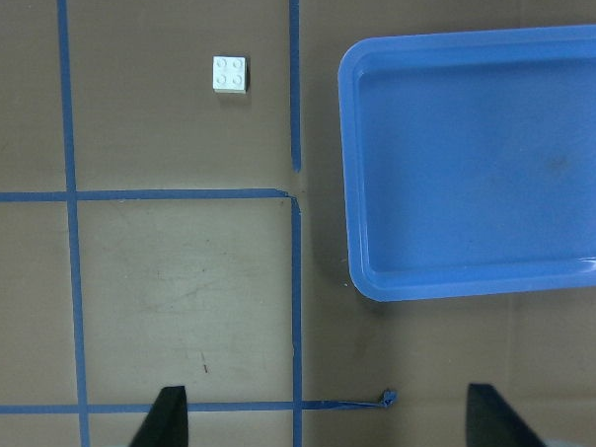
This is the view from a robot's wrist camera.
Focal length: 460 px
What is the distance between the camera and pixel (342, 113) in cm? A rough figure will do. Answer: Around 46cm
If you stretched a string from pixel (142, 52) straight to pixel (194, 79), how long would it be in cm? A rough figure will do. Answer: Around 6cm
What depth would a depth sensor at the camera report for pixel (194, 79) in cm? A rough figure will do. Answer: Around 48cm
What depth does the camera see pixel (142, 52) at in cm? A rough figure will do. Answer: Around 48cm
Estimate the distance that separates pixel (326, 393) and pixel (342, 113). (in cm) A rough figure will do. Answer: Around 31cm
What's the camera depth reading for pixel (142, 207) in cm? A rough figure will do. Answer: Around 50cm
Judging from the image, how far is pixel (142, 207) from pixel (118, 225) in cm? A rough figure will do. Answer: Around 3cm
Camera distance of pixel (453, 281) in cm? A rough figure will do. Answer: Around 48cm
